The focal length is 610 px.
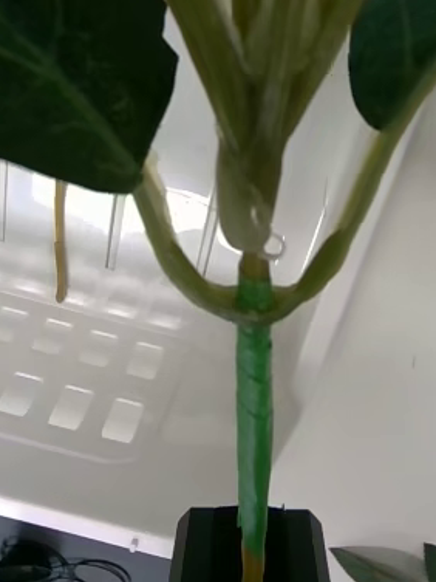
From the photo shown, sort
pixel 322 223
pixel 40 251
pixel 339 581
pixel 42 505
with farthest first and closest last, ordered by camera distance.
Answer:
1. pixel 339 581
2. pixel 40 251
3. pixel 322 223
4. pixel 42 505

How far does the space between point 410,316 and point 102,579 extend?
1.94 metres

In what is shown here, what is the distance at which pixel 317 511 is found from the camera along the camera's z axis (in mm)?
430

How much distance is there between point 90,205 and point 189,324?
0.279 feet

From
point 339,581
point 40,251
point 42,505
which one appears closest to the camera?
point 42,505

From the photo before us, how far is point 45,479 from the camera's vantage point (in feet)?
0.90

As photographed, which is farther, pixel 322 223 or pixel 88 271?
pixel 88 271

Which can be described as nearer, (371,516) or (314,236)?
(314,236)

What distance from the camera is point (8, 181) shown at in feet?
1.03

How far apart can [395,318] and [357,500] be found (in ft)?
0.49

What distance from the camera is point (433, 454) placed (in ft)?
1.25

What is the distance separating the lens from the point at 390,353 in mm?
344

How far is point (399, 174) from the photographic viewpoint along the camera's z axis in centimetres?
28.4

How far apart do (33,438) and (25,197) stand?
119 mm

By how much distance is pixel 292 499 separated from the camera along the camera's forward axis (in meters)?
0.43

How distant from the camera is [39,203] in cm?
31.6

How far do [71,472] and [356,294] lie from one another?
0.17 metres

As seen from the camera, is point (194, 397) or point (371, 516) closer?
point (194, 397)

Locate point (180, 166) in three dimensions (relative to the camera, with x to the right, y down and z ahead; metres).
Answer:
(-0.018, -0.061, 0.292)

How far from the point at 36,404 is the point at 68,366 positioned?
2.7 centimetres

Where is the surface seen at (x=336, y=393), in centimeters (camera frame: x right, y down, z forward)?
(7.1, 6.1, 36.7)

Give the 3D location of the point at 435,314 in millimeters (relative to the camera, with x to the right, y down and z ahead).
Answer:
(117, 13, 325)

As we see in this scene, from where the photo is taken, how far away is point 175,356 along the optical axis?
1.109 ft
